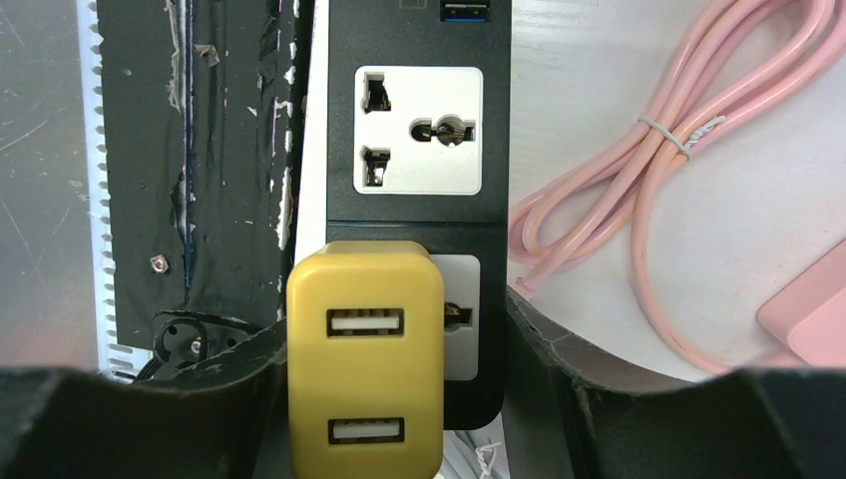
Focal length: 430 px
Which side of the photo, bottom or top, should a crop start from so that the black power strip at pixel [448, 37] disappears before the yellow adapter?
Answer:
top
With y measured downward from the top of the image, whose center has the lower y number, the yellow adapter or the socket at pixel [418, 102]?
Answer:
the socket
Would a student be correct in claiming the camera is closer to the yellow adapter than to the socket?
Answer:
yes
